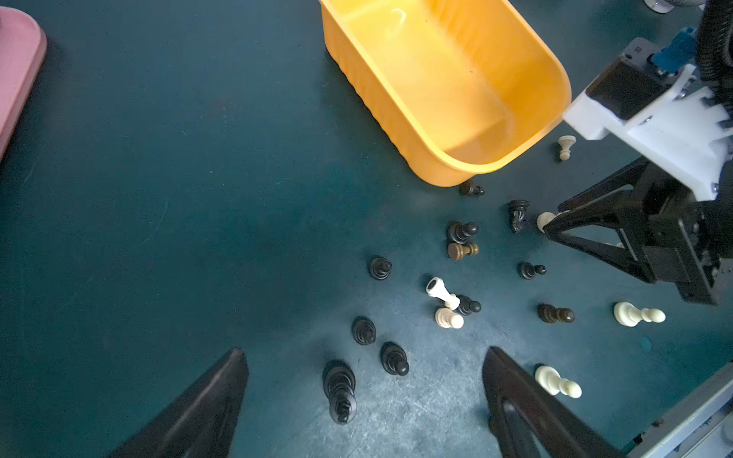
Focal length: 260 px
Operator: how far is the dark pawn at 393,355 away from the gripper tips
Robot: about 4.8 inches
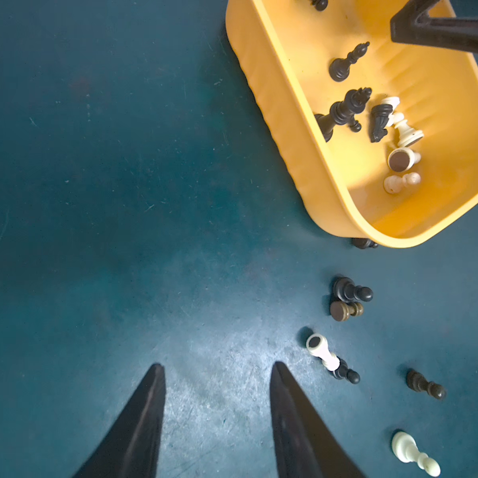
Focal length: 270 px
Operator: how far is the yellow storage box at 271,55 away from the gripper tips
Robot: about 7.3 inches
